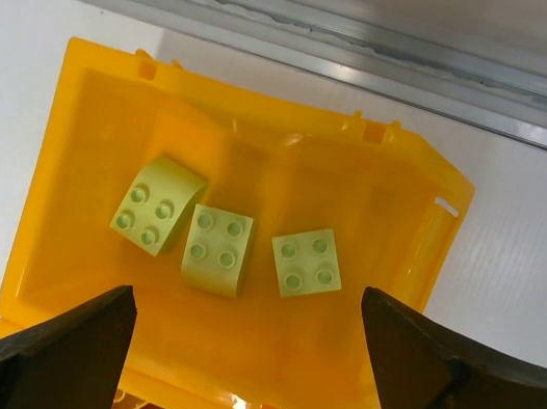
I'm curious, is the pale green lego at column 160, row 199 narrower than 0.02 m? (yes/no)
no
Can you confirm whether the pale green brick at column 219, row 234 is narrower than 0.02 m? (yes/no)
no
